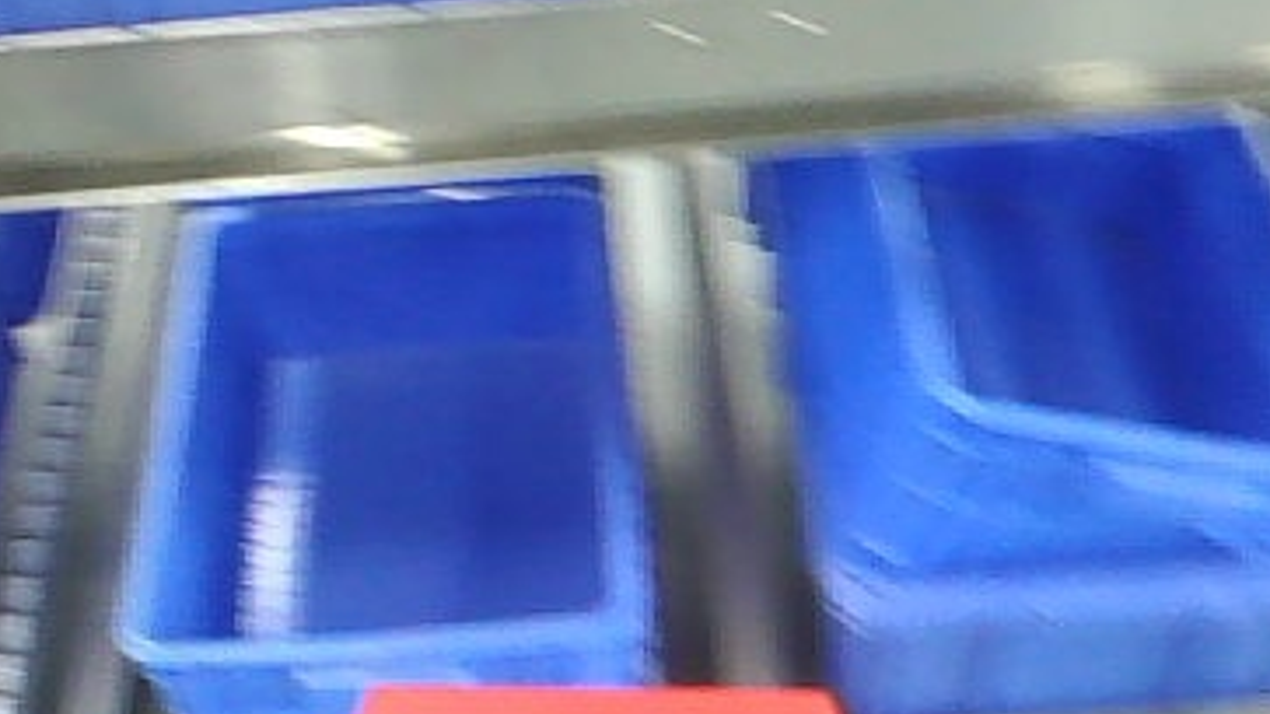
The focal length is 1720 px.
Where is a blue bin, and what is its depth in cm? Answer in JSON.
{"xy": [397, 467], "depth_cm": 137.1}
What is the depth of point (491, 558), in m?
1.293
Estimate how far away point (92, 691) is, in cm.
122.6
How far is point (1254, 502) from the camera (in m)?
1.027
